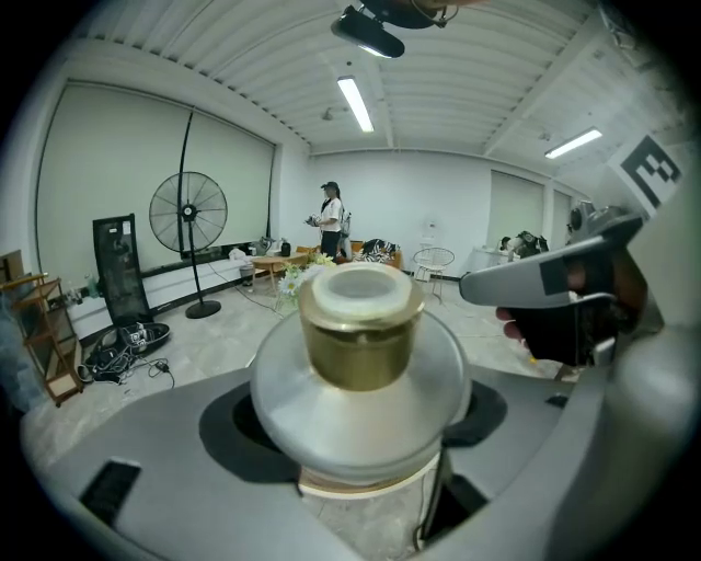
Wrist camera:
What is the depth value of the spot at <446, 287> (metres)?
2.751 m.
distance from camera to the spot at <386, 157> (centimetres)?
296.7 cm.
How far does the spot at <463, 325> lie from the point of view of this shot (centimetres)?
149.9 cm.
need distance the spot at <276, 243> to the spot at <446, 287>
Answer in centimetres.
320.4 cm.
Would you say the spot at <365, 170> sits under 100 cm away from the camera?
Nope.
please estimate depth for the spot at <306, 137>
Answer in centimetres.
281.8 cm.
